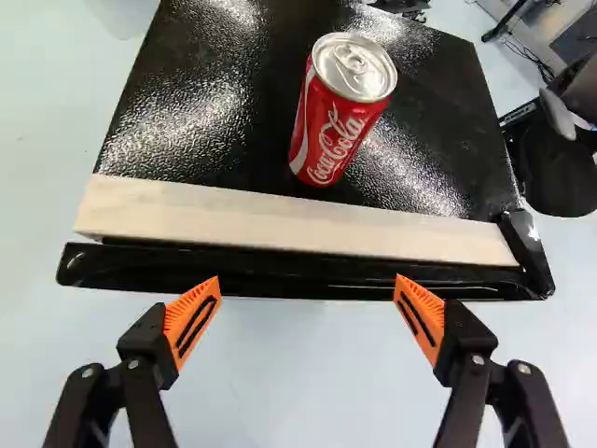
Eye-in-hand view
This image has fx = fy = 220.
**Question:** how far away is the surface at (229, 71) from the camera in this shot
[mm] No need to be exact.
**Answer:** 235 millimeters

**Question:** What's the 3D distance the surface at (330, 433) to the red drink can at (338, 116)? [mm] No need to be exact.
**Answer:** 1098 millimeters

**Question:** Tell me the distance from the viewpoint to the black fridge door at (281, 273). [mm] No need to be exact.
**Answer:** 188 millimeters

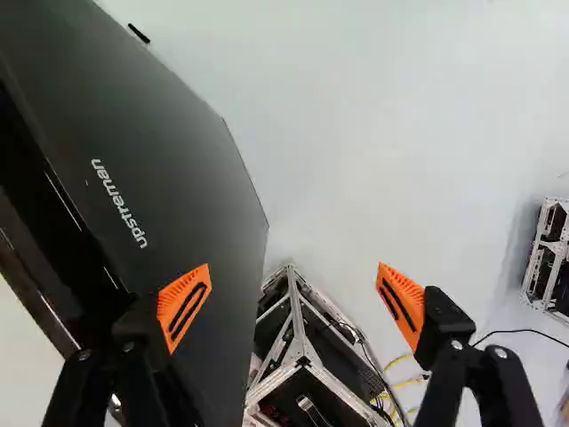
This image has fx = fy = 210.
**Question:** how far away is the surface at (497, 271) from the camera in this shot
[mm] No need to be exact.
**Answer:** 1068 millimeters

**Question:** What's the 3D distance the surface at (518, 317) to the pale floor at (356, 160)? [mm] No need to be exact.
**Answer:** 1297 millimeters

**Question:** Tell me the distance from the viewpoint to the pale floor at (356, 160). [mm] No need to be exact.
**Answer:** 885 millimeters

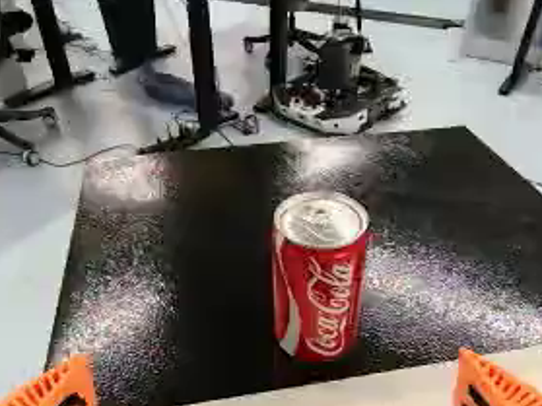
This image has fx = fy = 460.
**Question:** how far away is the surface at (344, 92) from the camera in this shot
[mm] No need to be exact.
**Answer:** 2468 millimeters

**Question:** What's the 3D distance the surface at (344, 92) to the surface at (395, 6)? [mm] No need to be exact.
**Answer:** 2592 millimeters

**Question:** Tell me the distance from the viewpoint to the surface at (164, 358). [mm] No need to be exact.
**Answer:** 305 millimeters

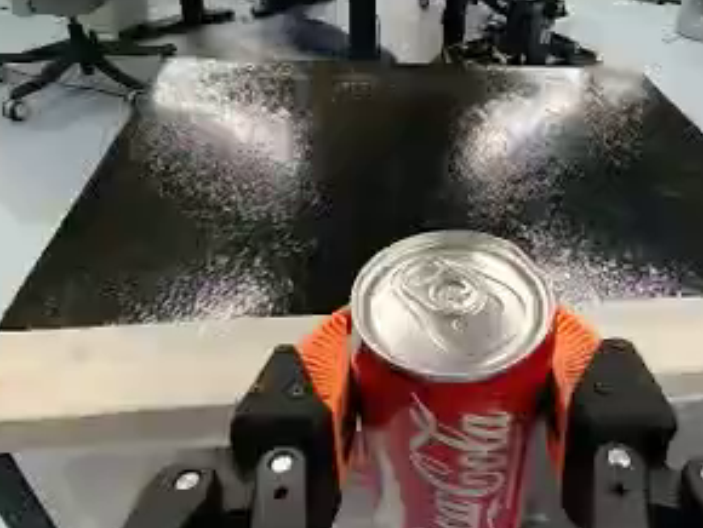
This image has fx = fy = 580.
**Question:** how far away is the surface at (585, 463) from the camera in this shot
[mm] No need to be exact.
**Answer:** 124 millimeters

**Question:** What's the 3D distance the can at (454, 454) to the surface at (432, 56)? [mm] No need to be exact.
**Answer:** 2774 millimeters

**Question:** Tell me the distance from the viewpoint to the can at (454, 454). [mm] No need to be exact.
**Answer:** 167 millimeters

